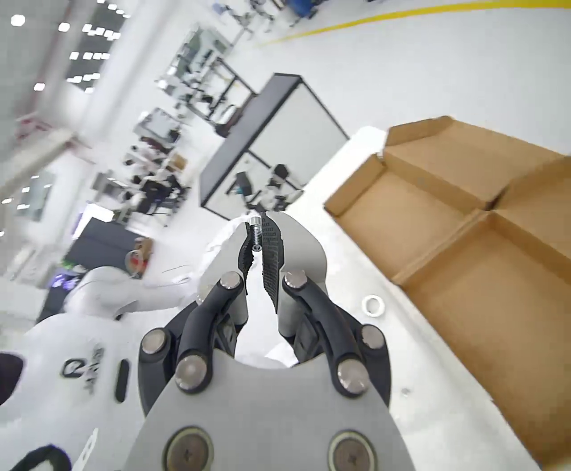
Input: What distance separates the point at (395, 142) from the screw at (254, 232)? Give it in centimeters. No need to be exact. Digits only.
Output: 65
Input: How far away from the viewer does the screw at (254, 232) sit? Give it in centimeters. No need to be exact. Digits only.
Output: 13
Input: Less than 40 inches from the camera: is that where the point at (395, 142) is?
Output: Yes.
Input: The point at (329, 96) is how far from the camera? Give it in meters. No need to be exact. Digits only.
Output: 2.46
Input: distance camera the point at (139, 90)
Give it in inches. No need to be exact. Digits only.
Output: 183
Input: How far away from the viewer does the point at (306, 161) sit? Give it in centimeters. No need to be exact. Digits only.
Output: 107
